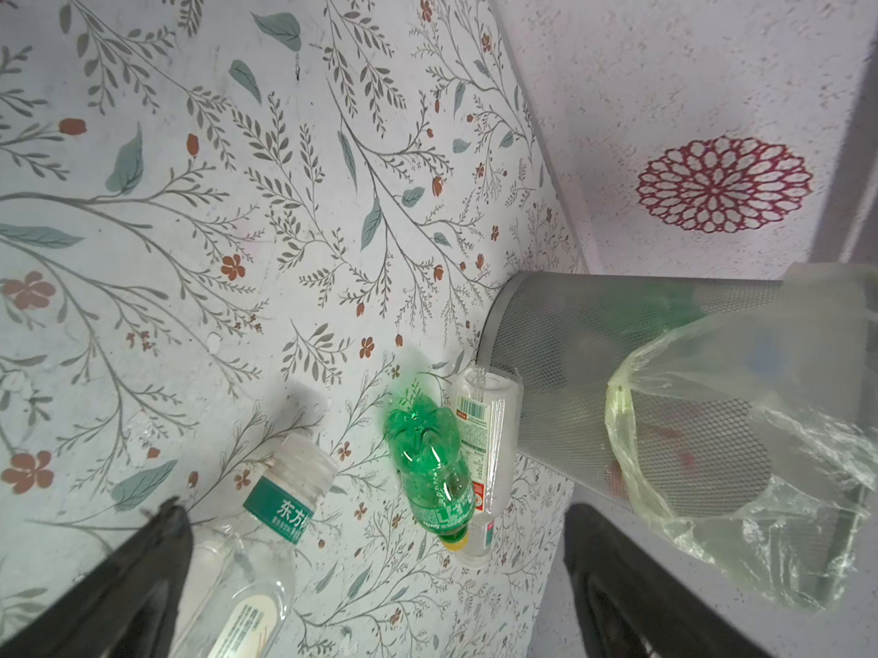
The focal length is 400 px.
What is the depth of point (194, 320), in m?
0.220
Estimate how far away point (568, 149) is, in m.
0.548
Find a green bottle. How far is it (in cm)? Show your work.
Pixel: (422, 432)
Edges: (402, 484), (465, 461)
Span in the image = √((465 − 402)² + (484 − 461)²) = 67 px
Physical span ≈ 5.7 cm
Depth = focal length × physical span ÷ span in the image = 400 × 5.7 ÷ 67 = 34.0 cm
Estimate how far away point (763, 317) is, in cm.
28.7
